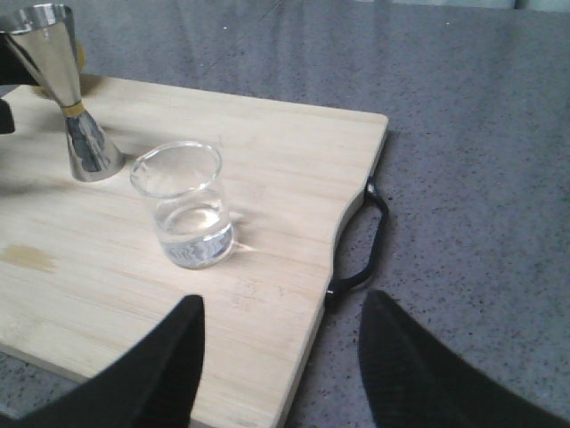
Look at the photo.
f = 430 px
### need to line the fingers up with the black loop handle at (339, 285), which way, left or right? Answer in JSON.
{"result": "right"}

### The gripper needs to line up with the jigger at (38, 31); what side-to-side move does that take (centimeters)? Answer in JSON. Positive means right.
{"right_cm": -14.6}

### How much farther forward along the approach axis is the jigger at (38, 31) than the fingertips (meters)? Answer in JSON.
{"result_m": 0.185}

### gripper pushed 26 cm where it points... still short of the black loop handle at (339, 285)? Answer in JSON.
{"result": false}

